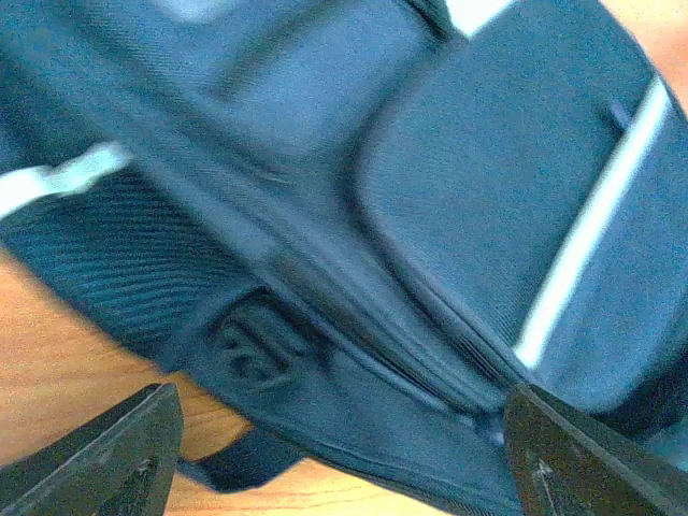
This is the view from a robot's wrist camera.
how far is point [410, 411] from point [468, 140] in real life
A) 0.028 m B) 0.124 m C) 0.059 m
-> B) 0.124 m
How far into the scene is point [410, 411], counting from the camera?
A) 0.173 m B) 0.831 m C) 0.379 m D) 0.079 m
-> A) 0.173 m
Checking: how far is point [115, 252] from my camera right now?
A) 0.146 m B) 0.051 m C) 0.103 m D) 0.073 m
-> A) 0.146 m
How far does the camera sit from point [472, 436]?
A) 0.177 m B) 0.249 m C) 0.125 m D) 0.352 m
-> A) 0.177 m
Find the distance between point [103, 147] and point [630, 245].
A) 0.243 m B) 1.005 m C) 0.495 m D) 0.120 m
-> A) 0.243 m
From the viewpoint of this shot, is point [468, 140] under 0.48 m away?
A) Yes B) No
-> A) Yes
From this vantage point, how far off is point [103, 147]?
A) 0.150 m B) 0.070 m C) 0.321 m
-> A) 0.150 m
